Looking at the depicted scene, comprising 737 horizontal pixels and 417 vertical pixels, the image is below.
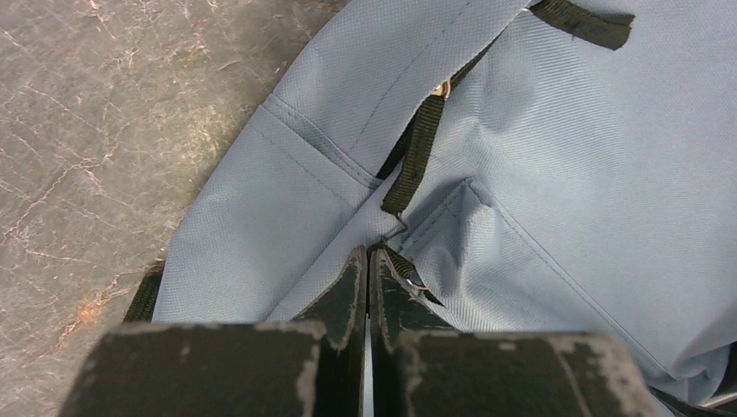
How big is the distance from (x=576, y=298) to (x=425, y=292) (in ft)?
0.327

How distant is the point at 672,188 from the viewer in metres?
0.182

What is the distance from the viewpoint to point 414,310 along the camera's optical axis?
86 mm

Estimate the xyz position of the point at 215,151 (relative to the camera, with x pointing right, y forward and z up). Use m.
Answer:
(-0.081, 0.190, 0.030)

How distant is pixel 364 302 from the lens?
3.85 inches

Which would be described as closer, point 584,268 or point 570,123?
point 570,123

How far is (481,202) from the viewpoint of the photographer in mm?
147

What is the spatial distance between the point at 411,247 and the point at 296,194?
0.051 m

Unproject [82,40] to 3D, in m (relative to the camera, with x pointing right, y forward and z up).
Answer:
(-0.126, 0.159, 0.073)

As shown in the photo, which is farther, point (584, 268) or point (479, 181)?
point (584, 268)

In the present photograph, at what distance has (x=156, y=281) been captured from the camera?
0.688 feet

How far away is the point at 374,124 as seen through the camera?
137 millimetres

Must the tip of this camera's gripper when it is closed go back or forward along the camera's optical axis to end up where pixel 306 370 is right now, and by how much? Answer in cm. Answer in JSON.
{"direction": "back", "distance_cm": 11.7}

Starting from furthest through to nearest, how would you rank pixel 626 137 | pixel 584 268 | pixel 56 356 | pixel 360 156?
pixel 56 356 → pixel 584 268 → pixel 626 137 → pixel 360 156

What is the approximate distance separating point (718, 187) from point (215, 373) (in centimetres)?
24.0

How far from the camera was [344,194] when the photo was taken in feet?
0.482

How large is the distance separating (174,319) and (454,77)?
15.2 cm

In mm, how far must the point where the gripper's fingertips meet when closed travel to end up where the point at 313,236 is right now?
25

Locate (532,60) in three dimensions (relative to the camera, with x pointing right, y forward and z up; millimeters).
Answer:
(60, 143, 57)

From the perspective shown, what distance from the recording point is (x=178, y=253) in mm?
158

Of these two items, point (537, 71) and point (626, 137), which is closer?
point (537, 71)

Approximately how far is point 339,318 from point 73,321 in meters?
0.211

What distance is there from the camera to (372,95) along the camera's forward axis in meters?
0.137

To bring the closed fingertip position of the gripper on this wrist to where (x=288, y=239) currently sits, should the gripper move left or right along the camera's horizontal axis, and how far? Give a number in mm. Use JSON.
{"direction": "left", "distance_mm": 34}

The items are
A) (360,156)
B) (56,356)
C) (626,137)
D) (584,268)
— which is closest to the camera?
(360,156)

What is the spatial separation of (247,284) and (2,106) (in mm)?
132

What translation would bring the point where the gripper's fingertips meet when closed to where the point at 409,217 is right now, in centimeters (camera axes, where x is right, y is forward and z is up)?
(1.6, 0.2, 1.6)
